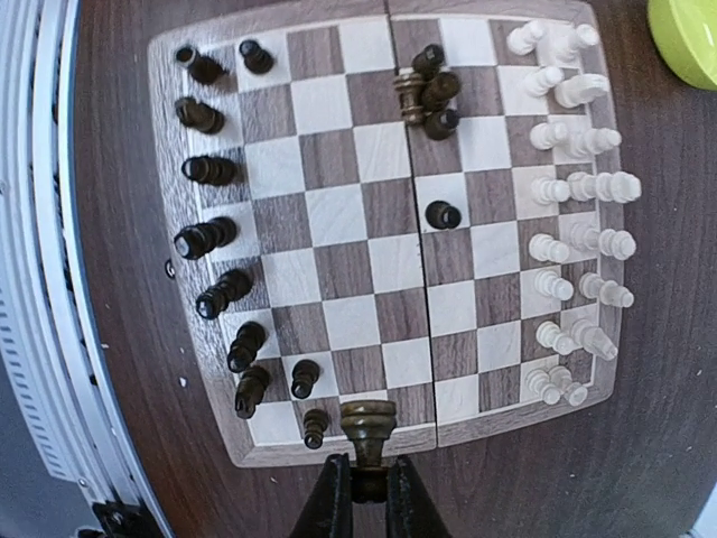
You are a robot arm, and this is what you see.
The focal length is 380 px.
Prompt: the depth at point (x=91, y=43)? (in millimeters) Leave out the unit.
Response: 193

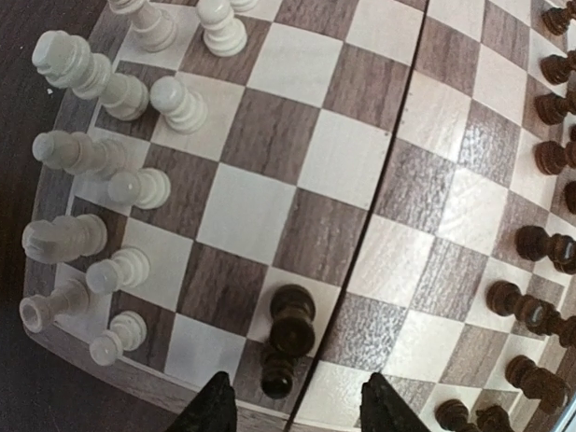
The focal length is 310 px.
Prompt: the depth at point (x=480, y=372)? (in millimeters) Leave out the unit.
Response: 117

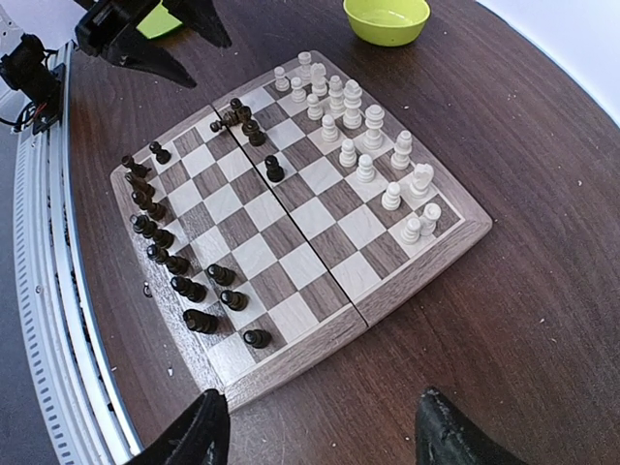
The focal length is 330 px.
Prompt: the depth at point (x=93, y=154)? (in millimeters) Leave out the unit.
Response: 375

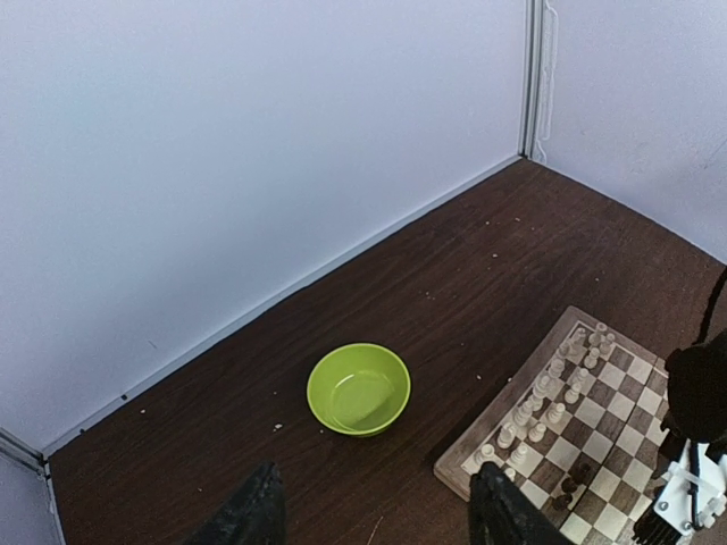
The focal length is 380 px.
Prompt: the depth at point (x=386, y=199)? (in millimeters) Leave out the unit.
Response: 653

